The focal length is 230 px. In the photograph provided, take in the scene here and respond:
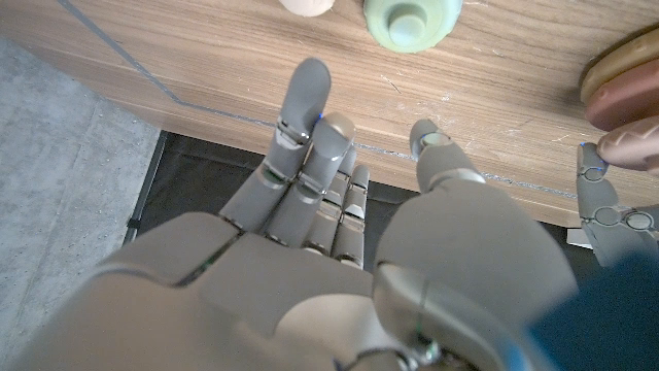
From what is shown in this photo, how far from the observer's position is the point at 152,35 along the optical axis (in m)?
0.268

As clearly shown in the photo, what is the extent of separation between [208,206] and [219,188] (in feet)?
0.193

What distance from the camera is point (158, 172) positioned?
695 millimetres

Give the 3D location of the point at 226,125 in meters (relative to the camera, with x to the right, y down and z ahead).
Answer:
(-0.238, -0.141, 0.510)

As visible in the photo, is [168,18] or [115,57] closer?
[168,18]

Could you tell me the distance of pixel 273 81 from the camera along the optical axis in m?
0.305

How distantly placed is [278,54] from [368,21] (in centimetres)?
12.2

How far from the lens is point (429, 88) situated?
24.8cm

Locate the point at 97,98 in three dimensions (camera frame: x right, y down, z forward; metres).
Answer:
(-0.527, -0.197, 0.513)

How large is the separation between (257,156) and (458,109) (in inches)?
22.04

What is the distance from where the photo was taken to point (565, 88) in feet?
0.679

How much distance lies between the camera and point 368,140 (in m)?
0.415

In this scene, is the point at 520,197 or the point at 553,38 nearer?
the point at 553,38

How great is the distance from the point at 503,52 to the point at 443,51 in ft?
0.148

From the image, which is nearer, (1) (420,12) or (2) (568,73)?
(1) (420,12)

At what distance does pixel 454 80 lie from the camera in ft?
0.752

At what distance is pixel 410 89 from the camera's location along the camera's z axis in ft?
0.842

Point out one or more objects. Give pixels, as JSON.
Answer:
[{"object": "pale green ring", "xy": [412, 22]}]
